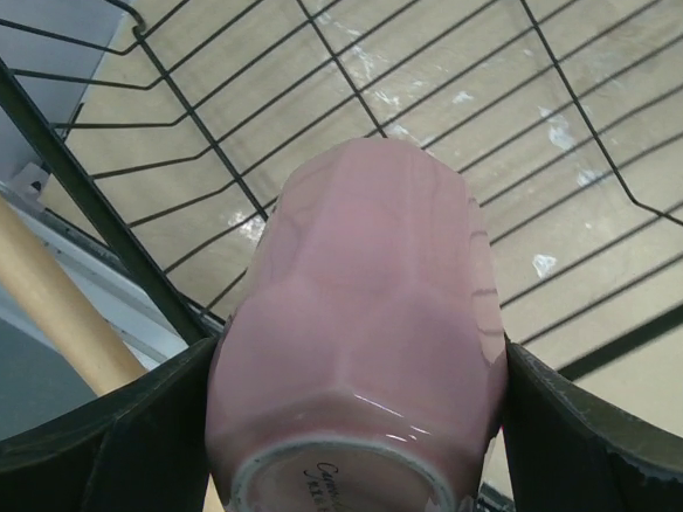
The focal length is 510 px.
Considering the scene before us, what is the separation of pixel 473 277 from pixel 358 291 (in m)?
0.039

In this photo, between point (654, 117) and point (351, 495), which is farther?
point (654, 117)

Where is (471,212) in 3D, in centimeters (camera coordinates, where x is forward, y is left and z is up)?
(16.7, -4.4, 1.5)

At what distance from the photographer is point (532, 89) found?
334 millimetres

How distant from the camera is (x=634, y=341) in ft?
1.211

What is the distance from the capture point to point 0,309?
0.425 meters

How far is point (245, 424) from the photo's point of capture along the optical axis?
0.331 feet

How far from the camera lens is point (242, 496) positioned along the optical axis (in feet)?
0.349

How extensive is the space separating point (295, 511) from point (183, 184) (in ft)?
1.026

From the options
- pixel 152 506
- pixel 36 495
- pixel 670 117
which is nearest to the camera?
pixel 36 495

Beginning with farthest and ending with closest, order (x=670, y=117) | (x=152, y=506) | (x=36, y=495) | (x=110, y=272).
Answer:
(x=110, y=272)
(x=670, y=117)
(x=152, y=506)
(x=36, y=495)

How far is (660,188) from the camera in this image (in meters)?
0.339

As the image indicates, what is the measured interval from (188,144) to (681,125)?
347 millimetres

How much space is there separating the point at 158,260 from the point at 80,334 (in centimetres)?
20.9

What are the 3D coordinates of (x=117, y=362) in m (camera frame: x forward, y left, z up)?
(0.204, 0.087, -0.042)

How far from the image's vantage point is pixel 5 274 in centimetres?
19.7

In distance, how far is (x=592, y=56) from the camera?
32.2cm

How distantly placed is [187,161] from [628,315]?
1.149 ft

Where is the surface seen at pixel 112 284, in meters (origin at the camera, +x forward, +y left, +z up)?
(0.409, 0.177, -0.023)

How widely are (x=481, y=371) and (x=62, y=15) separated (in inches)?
13.30

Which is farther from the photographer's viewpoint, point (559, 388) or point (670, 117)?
point (670, 117)

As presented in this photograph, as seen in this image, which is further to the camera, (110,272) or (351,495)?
(110,272)

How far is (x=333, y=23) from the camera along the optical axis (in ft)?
1.121
